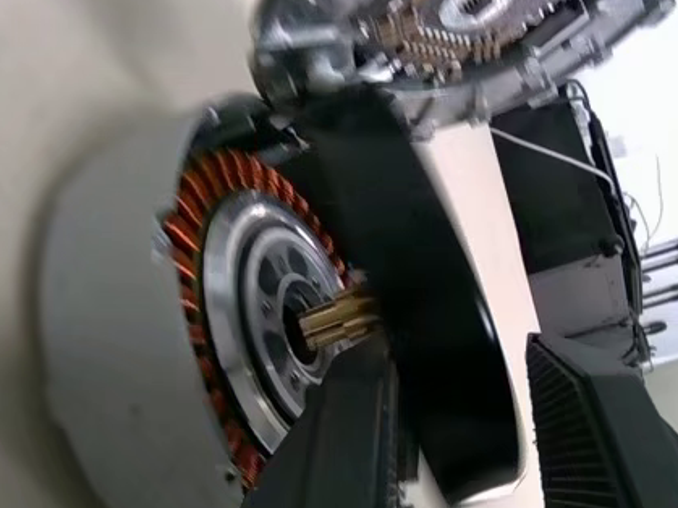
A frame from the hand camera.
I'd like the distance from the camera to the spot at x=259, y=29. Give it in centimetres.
11.1 cm

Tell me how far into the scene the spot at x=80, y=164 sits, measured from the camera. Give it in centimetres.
12.3 cm

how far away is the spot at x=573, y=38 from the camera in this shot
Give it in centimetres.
14.6 cm

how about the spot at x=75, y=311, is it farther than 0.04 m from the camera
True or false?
True

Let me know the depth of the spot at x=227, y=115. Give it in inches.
4.9 in

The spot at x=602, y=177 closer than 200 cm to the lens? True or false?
True

